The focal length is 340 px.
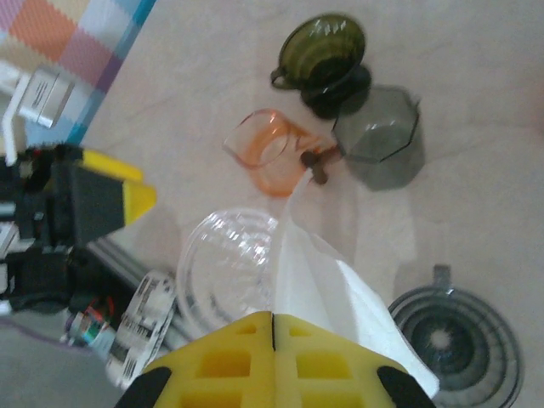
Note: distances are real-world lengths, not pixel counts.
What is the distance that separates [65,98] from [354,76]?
315 millimetres

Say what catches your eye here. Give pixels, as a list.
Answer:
- white paper coffee filter (341, 314)

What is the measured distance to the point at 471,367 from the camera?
29.5cm

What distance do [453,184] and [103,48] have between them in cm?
72.8

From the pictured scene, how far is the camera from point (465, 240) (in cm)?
35.5

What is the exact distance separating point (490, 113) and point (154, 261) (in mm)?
496

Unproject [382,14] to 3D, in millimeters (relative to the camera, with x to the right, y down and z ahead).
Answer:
(160, -265, 461)

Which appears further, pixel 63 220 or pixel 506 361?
pixel 506 361

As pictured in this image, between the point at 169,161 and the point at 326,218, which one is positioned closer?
the point at 326,218

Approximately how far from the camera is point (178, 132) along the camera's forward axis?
1.874 ft

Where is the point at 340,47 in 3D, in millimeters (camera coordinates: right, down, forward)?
(89, -195, 410)

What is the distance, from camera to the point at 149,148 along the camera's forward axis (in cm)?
59.3

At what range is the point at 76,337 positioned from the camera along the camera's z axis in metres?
0.55

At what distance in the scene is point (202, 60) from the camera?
588 mm

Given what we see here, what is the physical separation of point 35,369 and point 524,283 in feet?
2.42

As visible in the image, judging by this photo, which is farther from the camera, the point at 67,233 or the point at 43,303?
the point at 43,303

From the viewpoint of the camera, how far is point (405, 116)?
31.9 cm

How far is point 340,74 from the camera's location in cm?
42.8
